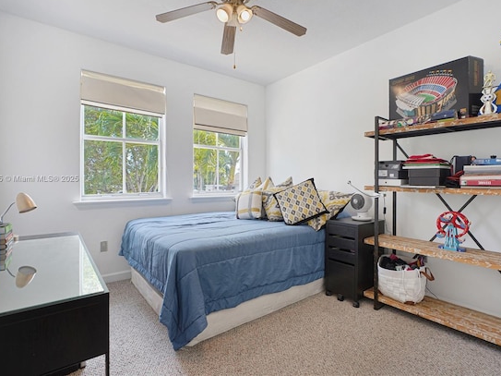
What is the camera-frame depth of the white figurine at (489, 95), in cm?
190.6
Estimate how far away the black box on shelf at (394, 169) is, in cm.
237.3
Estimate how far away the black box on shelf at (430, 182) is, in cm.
213.7
